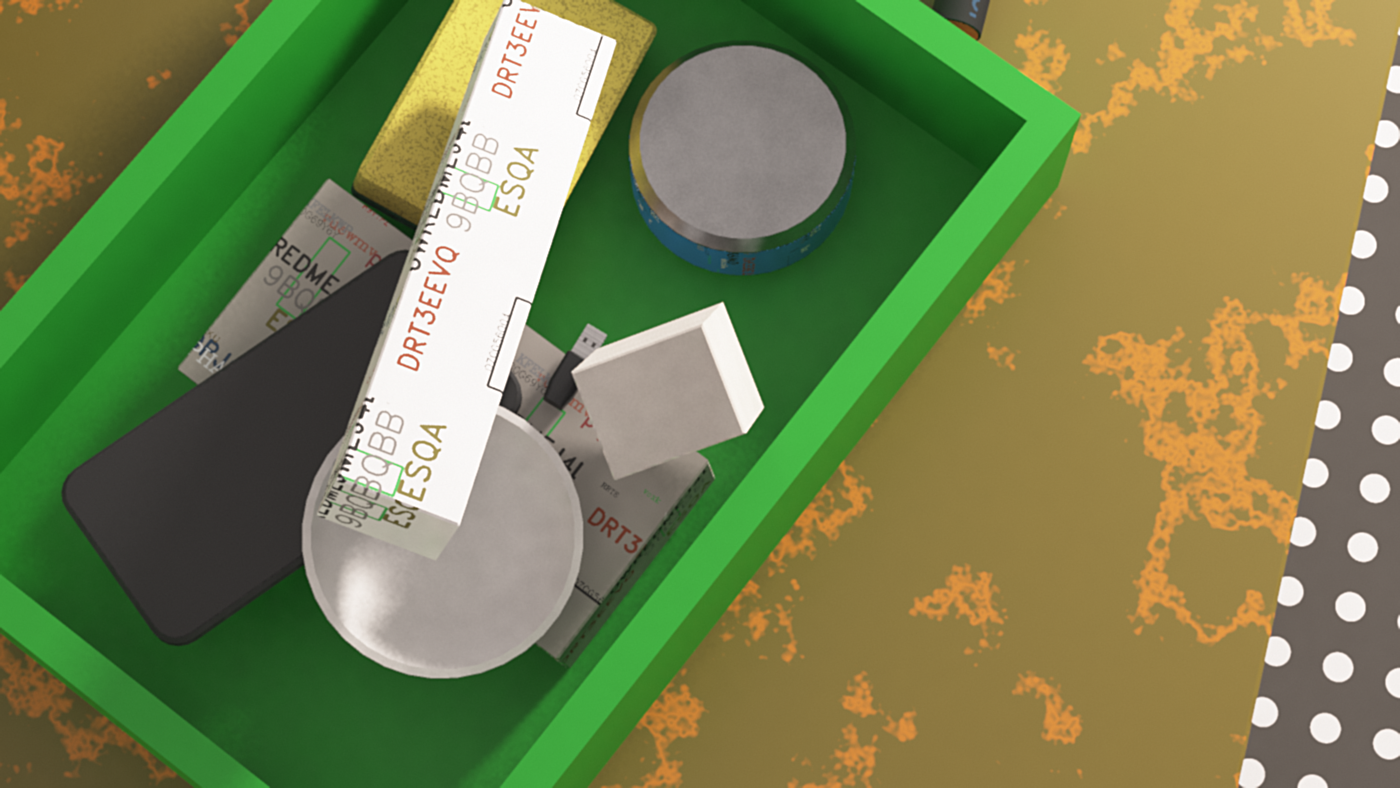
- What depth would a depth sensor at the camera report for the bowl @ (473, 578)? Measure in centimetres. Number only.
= 107.7
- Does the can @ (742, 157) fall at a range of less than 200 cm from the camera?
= Yes.
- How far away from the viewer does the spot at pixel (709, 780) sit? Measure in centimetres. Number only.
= 110.2
